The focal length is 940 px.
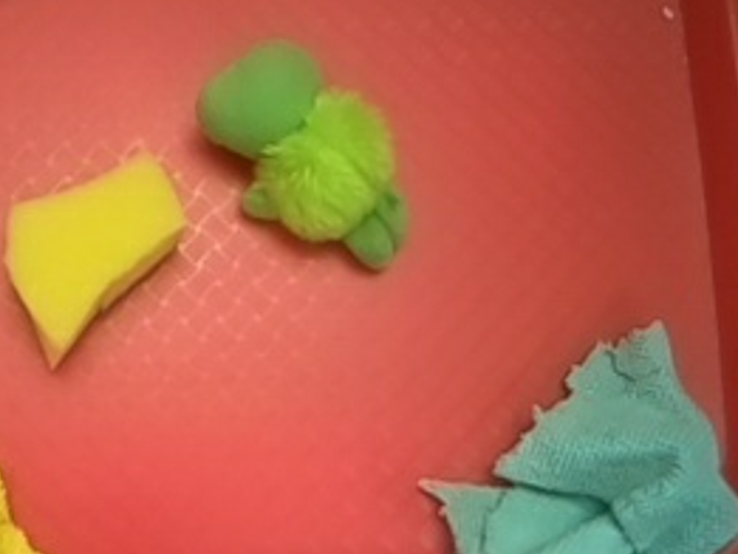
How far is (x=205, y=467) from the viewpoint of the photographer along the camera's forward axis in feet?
1.00

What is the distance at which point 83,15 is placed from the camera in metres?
0.32

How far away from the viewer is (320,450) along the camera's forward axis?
0.31 metres

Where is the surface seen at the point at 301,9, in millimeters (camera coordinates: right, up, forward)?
(-23, 94, 341)

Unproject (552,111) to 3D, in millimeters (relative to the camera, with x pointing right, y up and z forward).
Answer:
(64, 58, 356)

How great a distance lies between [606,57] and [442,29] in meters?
0.06

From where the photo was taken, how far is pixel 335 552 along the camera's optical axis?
0.31 m

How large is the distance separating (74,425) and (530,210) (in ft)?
0.57

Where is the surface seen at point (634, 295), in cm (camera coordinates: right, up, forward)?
(9.2, -0.7, 35.1)

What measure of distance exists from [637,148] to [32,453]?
9.34 inches

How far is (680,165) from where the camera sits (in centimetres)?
36.4

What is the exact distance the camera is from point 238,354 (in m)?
0.31

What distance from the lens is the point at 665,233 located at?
1.174ft

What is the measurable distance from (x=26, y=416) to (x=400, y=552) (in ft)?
0.44

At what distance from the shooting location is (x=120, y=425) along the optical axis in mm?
299

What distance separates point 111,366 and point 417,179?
0.12 metres

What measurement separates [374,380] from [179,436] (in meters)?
0.07

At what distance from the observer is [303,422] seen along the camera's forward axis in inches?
12.38
